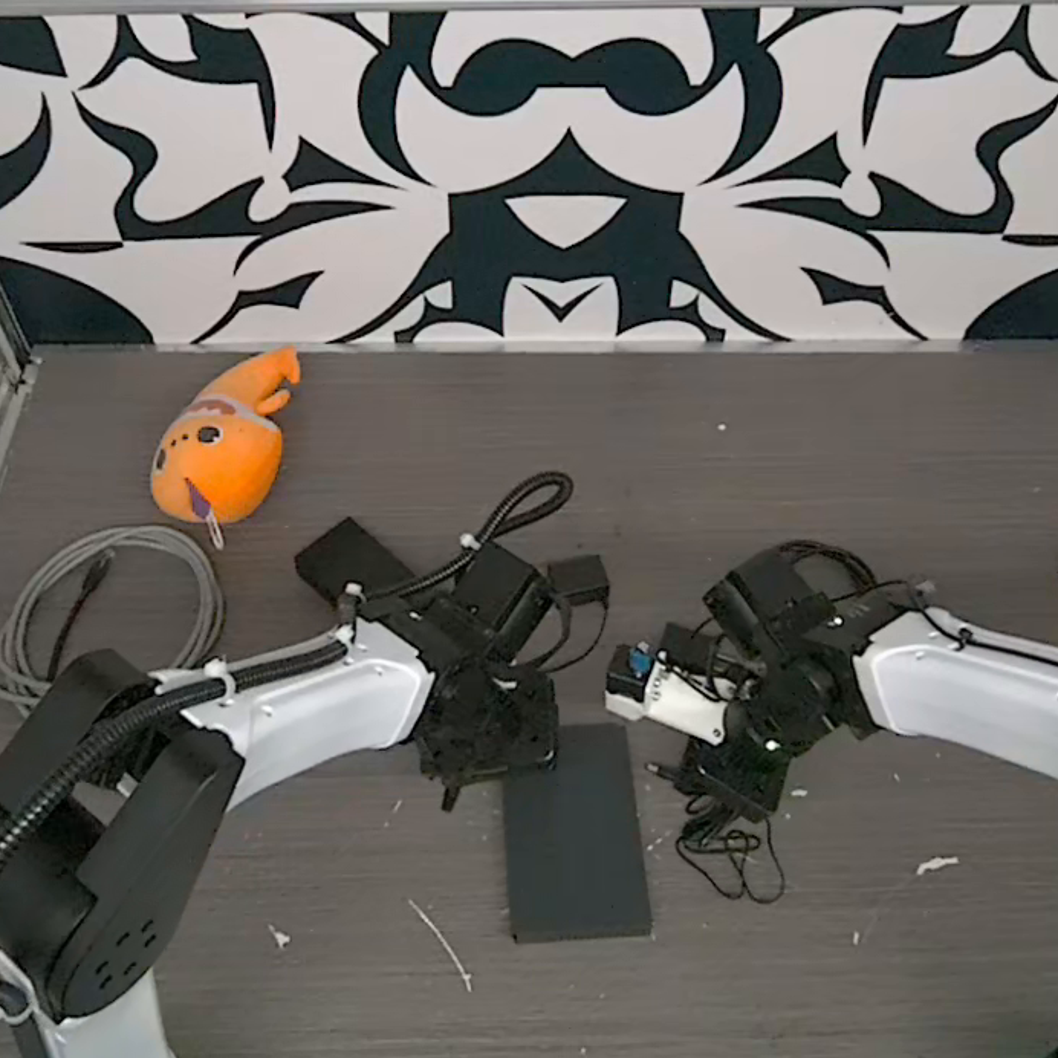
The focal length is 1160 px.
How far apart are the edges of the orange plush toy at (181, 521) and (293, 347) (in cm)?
24.9
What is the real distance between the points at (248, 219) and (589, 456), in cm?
42.5
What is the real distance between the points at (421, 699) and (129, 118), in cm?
69.1
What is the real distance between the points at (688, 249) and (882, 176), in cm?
20.1
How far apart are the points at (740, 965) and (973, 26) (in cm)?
80.2
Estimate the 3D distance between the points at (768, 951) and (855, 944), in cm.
6.4
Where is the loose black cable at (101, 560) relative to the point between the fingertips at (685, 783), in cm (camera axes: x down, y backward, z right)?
-16.6, -13.5, -51.0
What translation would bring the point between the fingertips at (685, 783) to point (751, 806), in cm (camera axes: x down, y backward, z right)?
-1.2, 10.4, 3.1
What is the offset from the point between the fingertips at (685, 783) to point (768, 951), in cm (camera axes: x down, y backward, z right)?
10.7, 6.2, 5.2
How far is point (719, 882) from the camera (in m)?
0.868
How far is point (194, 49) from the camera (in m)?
1.028
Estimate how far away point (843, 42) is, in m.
1.028
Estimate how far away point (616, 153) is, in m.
1.115
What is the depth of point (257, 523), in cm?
106.7
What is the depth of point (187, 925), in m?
0.515
